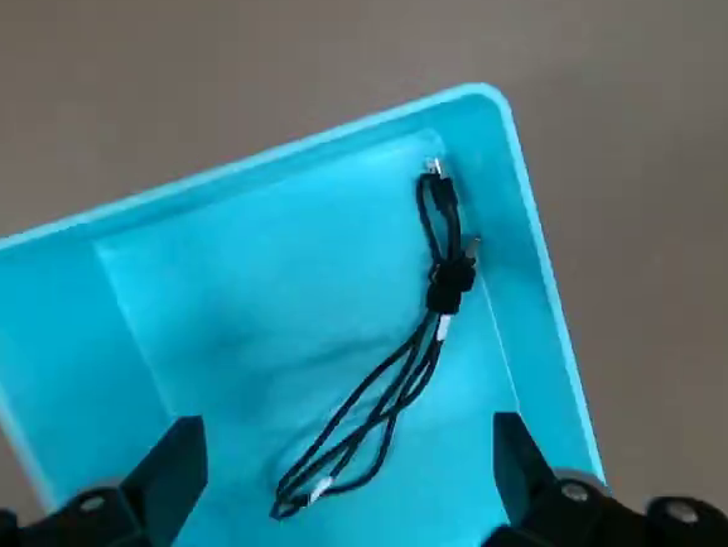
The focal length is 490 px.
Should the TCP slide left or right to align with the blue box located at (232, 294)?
left
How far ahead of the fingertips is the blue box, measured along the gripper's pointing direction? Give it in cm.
15.9
